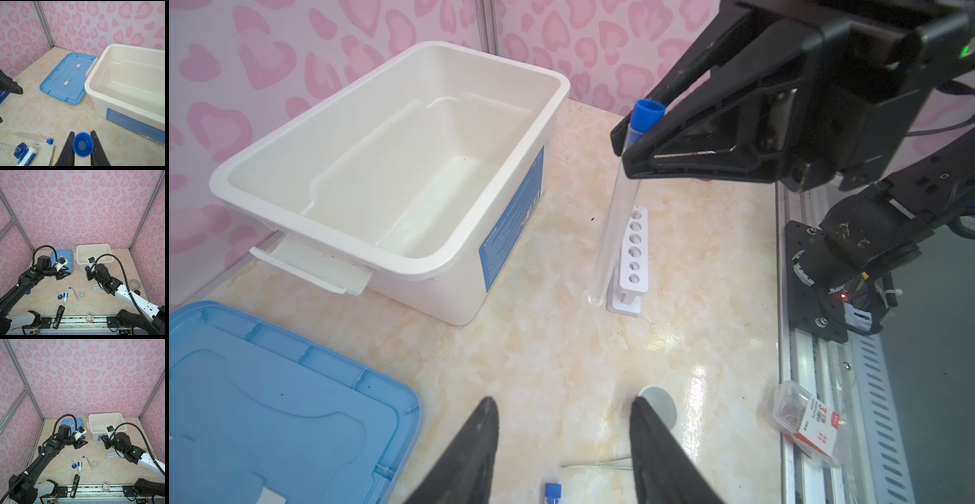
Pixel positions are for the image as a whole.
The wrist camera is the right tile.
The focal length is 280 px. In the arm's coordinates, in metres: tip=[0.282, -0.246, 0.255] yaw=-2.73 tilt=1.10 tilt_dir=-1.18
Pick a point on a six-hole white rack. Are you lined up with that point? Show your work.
Six-hole white rack: pixel (633, 253)
Where the gripper would land, going straight down: (544, 455)
Offset right in the image: about 0.117 m
Offset up in the image: about 0.216 m
Image right, in the arm's axes = (cos(yaw), sin(yaw)) = (cos(-2.73), sin(-2.73)) = (-0.916, -0.400)
Image up, in the arm's axes = (-sin(yaw), cos(yaw)) = (0.400, -0.916)
Move = offset right * image right + offset up * image up = 0.117 * (-0.916, -0.400) + 0.216 * (0.400, -0.916) = (-0.021, -0.245) m
Target = tip + move = (0.282, -0.246) + (-0.021, -0.245) = (0.261, -0.491) m
Length of the move = sqrt((-0.021)^2 + (-0.245)^2) = 0.246 m
Lined up (within 0.02 m)? 0.246 >= 0.02, so no
